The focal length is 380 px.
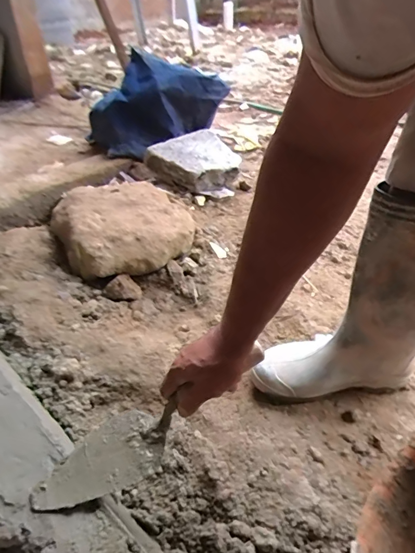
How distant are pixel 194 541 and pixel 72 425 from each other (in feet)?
0.815

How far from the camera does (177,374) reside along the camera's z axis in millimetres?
469

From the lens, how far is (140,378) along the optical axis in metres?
0.667

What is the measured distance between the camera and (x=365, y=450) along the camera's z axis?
1.890 ft

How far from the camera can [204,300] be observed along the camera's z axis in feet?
2.650

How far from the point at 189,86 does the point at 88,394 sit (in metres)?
0.970

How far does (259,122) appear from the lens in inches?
67.16

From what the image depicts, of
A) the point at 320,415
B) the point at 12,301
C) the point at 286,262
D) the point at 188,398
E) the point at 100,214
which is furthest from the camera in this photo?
the point at 100,214

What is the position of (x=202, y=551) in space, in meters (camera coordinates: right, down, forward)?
(-0.007, 0.356, 0.490)

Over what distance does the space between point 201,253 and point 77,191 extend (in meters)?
0.370

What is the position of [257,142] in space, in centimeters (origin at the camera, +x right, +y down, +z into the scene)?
(20.3, -54.8, 154.9)

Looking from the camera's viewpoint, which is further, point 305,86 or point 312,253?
point 312,253

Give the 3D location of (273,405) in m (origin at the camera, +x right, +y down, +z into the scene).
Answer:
(0.110, 0.213, 0.625)

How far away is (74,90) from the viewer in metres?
2.014

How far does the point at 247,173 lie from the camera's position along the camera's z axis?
4.373 ft

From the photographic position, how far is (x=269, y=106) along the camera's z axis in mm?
1900

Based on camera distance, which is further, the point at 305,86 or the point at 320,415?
the point at 320,415

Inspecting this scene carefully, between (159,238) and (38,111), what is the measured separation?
3.872 feet

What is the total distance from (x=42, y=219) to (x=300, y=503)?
3.073 feet

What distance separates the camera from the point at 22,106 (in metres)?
1.674

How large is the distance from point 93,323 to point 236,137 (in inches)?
43.73

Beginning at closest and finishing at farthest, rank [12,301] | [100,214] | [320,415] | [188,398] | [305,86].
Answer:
[305,86]
[188,398]
[320,415]
[12,301]
[100,214]

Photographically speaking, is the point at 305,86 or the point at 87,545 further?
the point at 87,545
